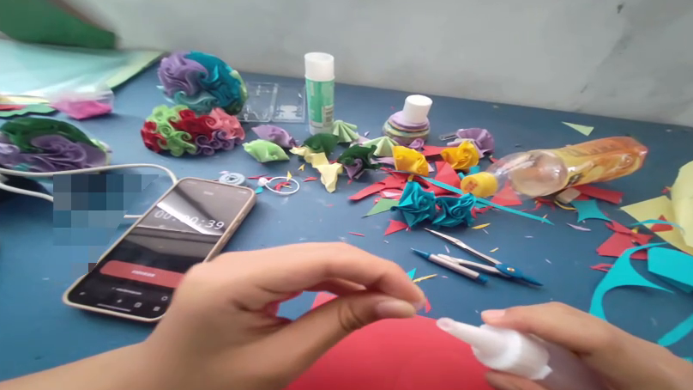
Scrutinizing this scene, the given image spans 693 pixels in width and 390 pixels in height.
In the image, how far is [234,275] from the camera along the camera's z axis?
8.1cm

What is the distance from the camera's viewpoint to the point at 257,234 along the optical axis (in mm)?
242

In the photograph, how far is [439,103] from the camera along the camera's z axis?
1.524 feet

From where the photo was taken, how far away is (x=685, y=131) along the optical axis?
1.438 ft

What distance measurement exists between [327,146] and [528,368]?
0.959 feet

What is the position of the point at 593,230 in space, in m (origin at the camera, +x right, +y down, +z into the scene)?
(0.254, 0.048, 0.263)

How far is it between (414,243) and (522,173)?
201 millimetres

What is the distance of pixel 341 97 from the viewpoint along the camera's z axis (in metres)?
0.464

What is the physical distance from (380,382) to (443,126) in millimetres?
400

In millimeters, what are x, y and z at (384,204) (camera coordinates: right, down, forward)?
(39, 14, 276)

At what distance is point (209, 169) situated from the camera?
11.90 inches

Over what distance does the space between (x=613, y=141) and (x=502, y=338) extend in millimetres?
323

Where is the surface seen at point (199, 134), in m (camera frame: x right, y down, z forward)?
(-0.156, -0.083, 0.315)

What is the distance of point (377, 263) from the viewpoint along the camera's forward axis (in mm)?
88

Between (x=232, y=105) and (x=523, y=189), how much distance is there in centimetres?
35.7

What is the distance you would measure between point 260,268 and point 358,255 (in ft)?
0.104

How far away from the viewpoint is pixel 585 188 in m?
0.305

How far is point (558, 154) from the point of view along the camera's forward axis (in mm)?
261
